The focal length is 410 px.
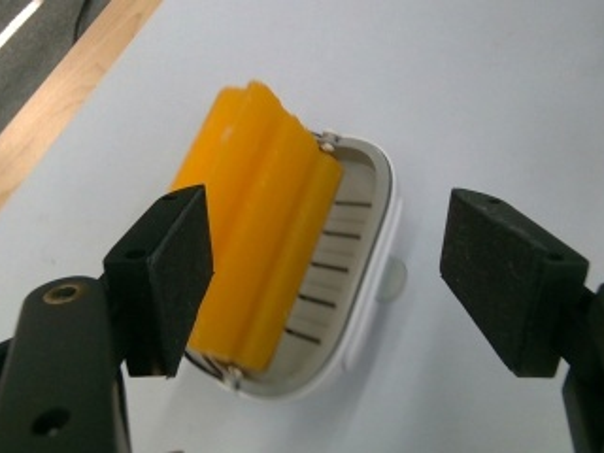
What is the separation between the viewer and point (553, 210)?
0.758 ft

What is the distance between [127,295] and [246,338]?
0.115 m

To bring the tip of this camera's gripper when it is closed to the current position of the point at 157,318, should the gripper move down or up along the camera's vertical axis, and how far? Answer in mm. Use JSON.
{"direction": "down", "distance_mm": 22}

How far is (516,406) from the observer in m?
0.199

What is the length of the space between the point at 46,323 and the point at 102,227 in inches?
8.09

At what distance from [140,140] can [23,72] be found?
64.30 inches

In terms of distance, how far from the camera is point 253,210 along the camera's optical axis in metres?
0.191

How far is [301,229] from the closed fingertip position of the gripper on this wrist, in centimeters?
9.9

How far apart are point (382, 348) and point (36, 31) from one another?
1.933m

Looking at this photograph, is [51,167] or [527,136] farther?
[51,167]

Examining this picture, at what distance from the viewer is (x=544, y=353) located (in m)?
0.081

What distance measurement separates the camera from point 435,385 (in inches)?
8.11

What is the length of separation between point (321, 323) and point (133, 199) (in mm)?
150

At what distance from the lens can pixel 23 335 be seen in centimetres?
6.3

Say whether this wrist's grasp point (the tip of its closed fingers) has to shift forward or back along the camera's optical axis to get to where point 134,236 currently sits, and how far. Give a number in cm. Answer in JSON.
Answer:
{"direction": "back", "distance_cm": 2.5}

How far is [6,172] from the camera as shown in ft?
1.015

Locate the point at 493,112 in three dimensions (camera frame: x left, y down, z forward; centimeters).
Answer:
(-11.9, -7.1, 25.5)

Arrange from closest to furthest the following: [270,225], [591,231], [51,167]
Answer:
[270,225] → [591,231] → [51,167]

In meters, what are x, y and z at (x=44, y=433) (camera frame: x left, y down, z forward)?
(0.032, 0.026, 0.050)

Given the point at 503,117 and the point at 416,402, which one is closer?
the point at 416,402

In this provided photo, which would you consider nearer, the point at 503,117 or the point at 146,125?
the point at 503,117

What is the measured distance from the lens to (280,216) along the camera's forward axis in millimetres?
201

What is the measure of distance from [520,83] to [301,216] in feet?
0.564

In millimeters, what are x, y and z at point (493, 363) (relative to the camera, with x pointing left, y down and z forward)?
(-97, 69, 207)

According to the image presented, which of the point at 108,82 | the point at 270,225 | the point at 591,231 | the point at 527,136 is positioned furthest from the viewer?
the point at 108,82

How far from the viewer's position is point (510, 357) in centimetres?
8.4

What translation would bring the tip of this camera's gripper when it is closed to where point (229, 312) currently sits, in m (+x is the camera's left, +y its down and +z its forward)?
(0.036, 0.042, 0.072)
